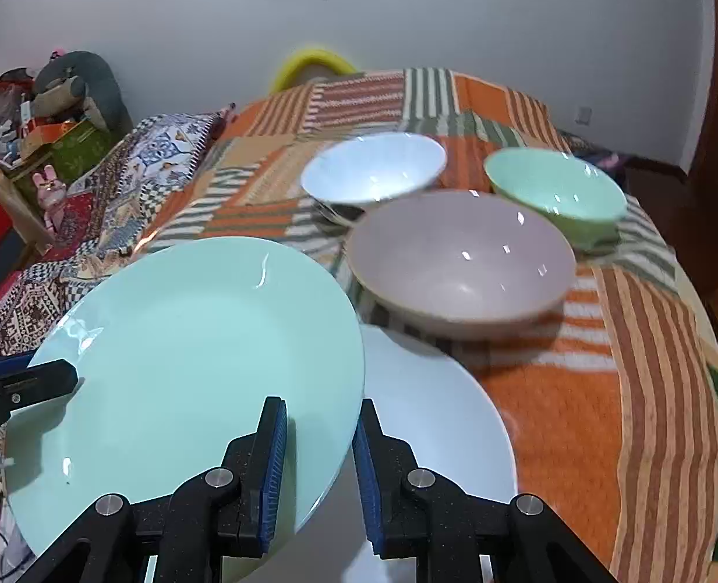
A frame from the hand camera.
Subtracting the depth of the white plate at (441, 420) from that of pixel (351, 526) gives -0.03 m.
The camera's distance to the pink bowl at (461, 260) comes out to 0.28 m.
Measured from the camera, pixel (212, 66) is 1.25 m away.
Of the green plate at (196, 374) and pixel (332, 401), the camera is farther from the green plate at (196, 374).
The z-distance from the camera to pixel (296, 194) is 0.42 m.
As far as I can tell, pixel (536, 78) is 1.28 m from the camera.
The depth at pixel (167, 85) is 1.27 m.
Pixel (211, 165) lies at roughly 0.62 m from the camera.
